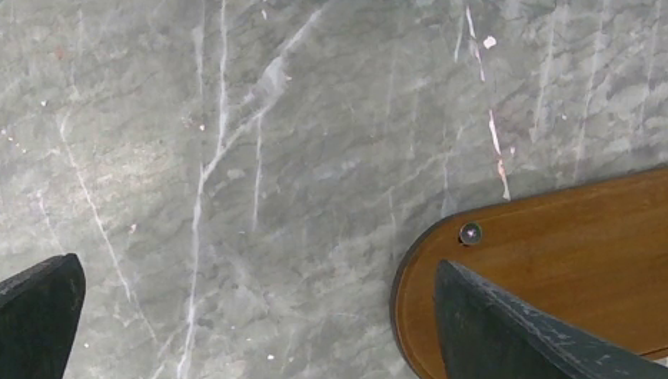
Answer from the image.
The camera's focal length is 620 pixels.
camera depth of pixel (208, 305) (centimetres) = 31.7
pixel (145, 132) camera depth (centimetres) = 30.9
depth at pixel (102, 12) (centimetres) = 30.3
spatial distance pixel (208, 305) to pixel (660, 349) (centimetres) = 24.6
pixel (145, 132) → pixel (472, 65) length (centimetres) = 18.1
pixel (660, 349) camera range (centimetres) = 34.8
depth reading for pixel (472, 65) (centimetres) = 34.8
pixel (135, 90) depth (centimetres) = 30.8
